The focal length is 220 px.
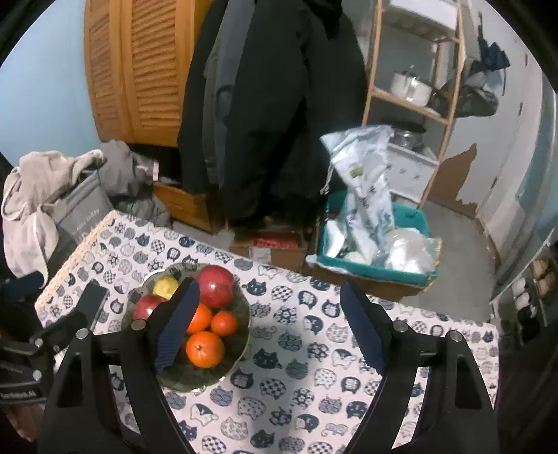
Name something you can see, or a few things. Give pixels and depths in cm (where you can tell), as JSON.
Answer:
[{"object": "black phone", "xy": [92, 300], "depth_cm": 33.9}, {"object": "bowl", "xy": [244, 335]}]

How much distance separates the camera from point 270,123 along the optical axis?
0.45 meters

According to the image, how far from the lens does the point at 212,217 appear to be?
0.91 m

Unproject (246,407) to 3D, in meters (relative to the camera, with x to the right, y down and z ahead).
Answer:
(-0.035, 0.270, 0.235)

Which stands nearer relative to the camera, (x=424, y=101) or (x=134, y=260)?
(x=134, y=260)

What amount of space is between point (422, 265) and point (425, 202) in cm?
118.4

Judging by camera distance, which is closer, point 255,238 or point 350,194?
point 350,194

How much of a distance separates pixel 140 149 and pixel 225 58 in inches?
27.72

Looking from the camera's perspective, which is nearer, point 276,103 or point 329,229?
point 276,103

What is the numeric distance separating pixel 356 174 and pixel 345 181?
0.03 m

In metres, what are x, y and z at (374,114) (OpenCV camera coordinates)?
(0.439, -0.465, 0.737)

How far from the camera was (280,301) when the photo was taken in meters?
0.38

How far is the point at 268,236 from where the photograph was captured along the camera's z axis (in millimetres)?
854

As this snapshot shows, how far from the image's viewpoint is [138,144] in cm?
82.8

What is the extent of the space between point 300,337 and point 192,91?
25.00 inches

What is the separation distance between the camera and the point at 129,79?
553 millimetres

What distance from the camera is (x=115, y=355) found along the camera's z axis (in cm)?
5.5

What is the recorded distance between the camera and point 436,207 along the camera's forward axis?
127.8cm
